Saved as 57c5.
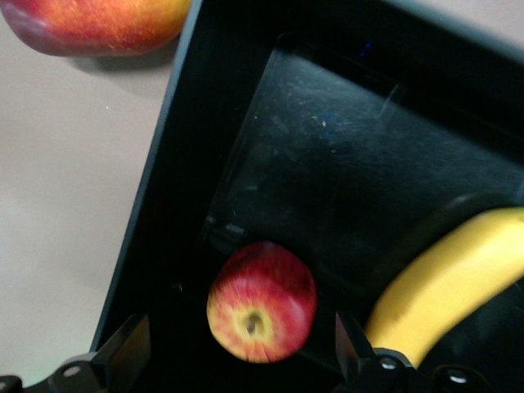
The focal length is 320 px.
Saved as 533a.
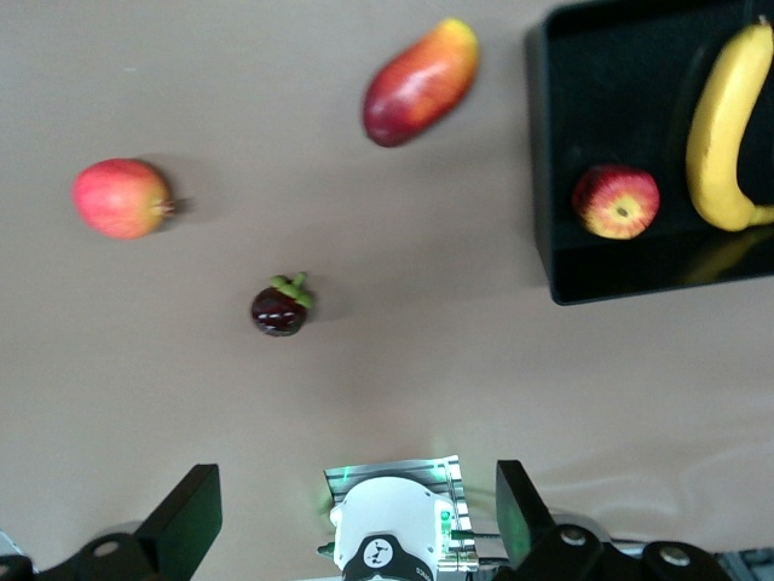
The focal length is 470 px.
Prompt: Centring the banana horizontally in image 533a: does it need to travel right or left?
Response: left

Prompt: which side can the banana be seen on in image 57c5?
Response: right

